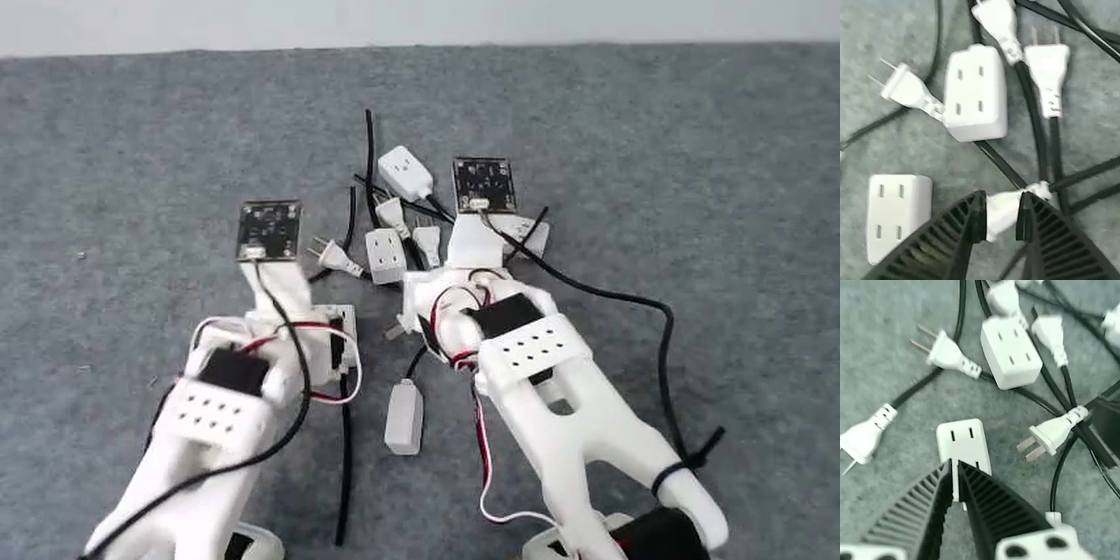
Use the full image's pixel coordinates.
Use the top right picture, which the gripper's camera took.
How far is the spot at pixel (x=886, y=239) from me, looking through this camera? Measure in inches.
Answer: 7.1 in
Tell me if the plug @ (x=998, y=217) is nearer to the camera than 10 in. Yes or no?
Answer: Yes
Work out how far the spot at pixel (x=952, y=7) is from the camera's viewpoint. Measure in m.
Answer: 0.211 m
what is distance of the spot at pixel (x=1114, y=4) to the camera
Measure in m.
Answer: 0.178 m
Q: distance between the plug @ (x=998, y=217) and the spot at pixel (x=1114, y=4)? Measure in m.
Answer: 0.133 m
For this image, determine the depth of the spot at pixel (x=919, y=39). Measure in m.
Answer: 0.216 m
